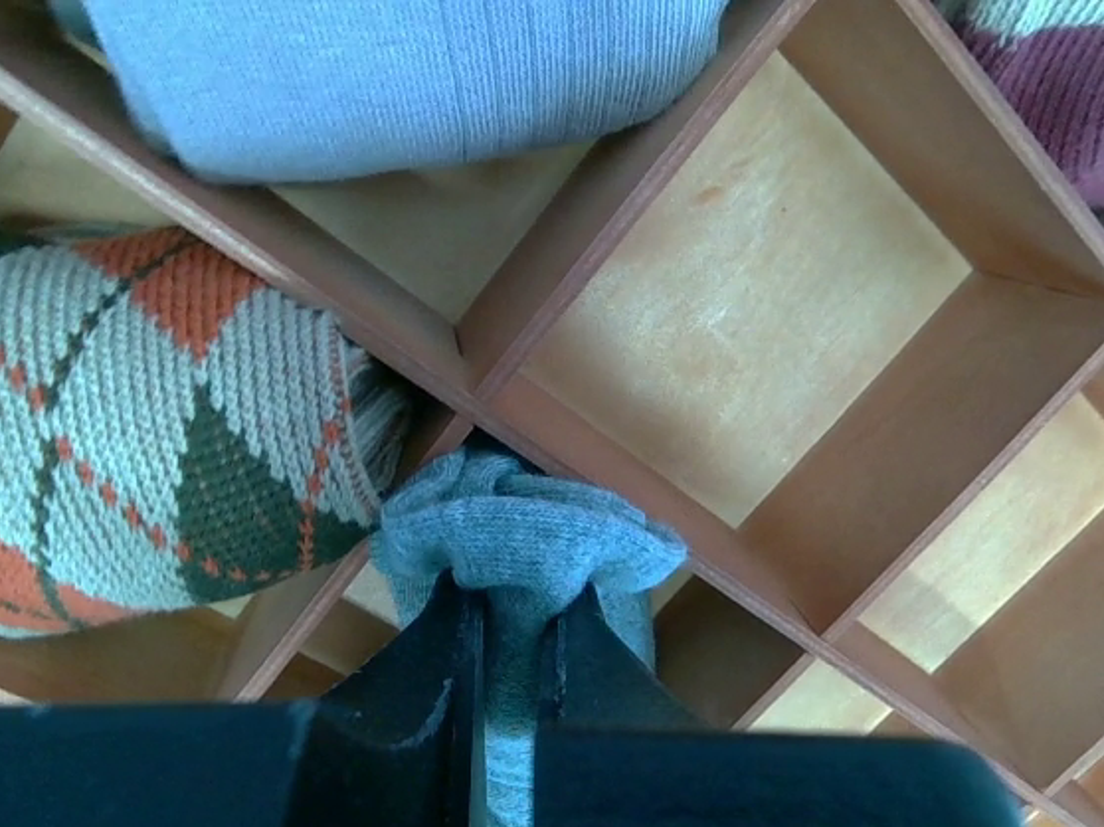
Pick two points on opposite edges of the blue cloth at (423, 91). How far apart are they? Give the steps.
Actual size ≈ 7.2 cm
Endpoints: (123, 91), (681, 91)
Size in pixels = 681 − 123 = 558 px
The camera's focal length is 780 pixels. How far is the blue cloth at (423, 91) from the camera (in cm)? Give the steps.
Distance = focal length × actual size ÷ size in pixels = 780 × 7.2 ÷ 558 = 10.1 cm
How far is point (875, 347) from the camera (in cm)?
16.6
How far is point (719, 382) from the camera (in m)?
0.164
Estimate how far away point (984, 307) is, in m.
0.154
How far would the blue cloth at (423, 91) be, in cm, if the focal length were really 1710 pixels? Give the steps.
Distance = focal length × actual size ÷ size in pixels = 1710 × 7.2 ÷ 558 = 22.1 cm
